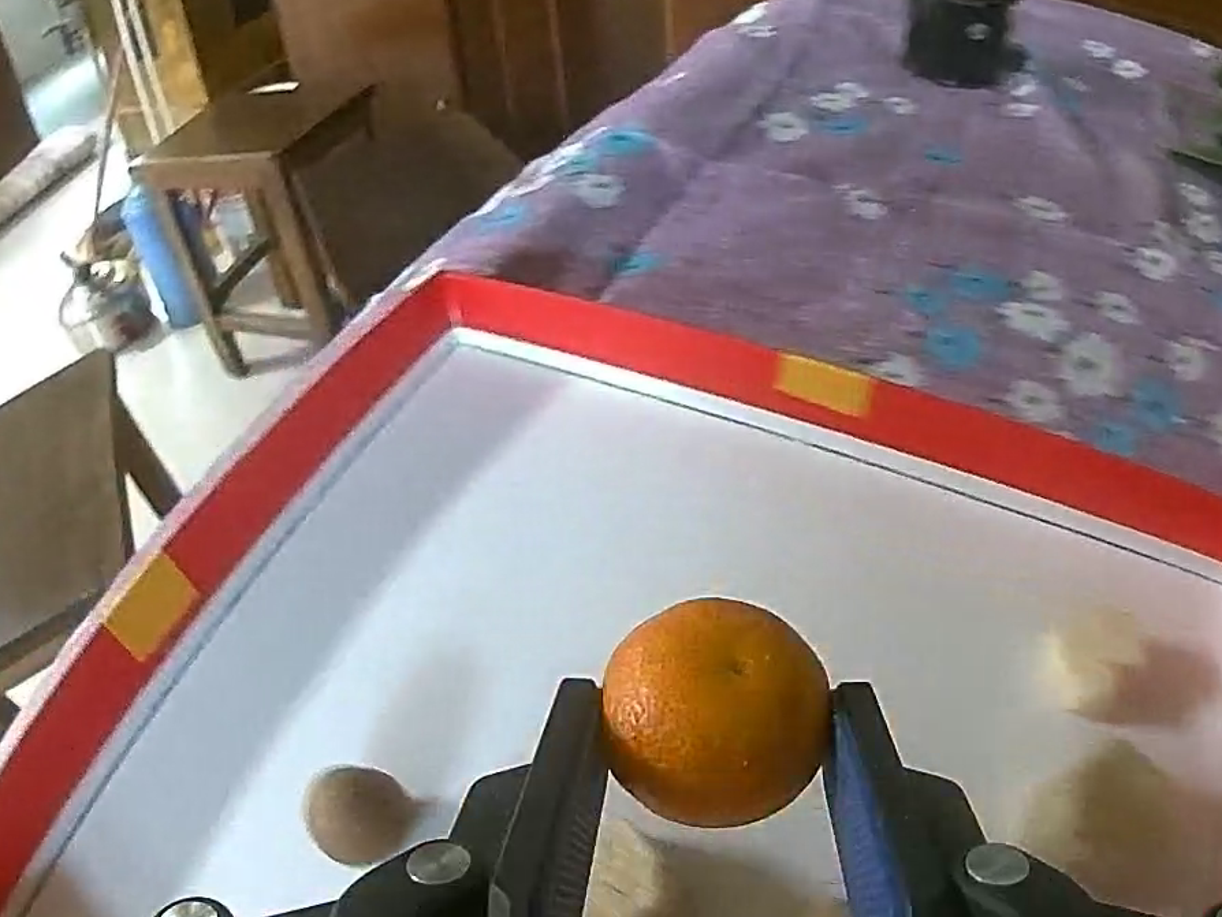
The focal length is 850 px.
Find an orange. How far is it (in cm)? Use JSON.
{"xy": [710, 699], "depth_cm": 10.7}
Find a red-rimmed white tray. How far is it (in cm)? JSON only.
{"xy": [498, 476], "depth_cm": 22.5}
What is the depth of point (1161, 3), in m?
0.934
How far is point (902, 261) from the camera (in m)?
0.300
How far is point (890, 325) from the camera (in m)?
0.276
